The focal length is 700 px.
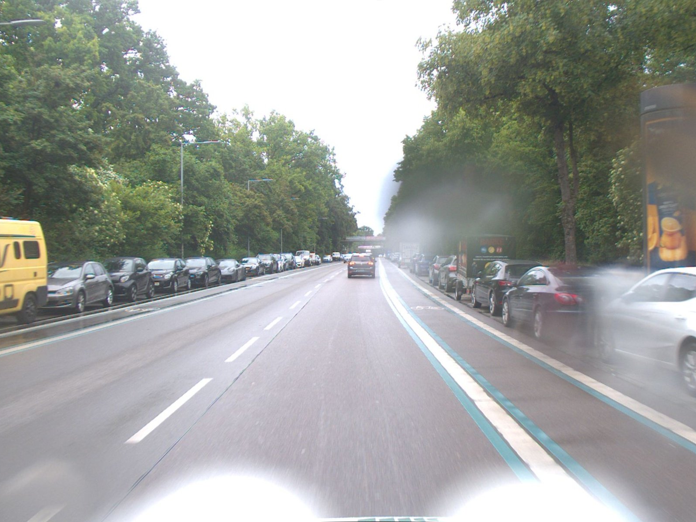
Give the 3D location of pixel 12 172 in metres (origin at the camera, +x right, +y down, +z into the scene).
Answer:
(-12.49, -3.14, 26.68)

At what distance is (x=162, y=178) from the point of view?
4740 cm

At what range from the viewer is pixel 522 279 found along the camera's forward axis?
1528 centimetres

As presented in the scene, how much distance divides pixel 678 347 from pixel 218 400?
548cm

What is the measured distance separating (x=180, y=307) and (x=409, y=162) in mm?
36974

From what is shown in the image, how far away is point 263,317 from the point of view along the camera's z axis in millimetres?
17789

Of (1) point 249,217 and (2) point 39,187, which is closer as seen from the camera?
(2) point 39,187

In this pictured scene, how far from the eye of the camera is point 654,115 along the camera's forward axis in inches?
590

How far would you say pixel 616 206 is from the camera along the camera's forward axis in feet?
103

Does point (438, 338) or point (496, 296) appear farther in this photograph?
point (496, 296)

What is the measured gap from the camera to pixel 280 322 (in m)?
16.2

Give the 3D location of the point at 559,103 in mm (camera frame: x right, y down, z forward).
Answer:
(6644, -4720, 21797)

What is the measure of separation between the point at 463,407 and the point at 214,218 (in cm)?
4142

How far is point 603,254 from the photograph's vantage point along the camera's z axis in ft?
119

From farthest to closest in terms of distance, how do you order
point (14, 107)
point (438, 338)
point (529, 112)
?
point (14, 107)
point (529, 112)
point (438, 338)

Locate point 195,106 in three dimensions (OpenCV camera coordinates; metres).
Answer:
(-17.13, -16.65, 79.94)

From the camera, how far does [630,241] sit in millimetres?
28093

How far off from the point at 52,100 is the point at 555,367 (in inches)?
915

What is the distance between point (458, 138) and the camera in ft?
149

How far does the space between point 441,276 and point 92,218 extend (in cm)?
1672

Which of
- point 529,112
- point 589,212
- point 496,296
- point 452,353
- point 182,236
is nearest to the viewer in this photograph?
point 452,353

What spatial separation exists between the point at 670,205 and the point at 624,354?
583 centimetres
